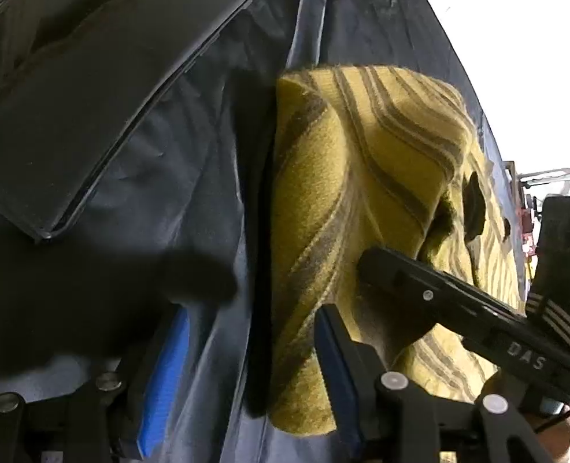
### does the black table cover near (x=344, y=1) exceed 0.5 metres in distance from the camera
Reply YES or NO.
NO.

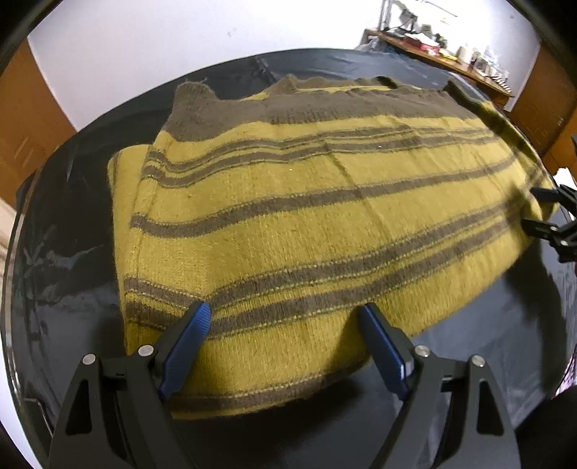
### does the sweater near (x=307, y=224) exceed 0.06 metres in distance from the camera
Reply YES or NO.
YES.

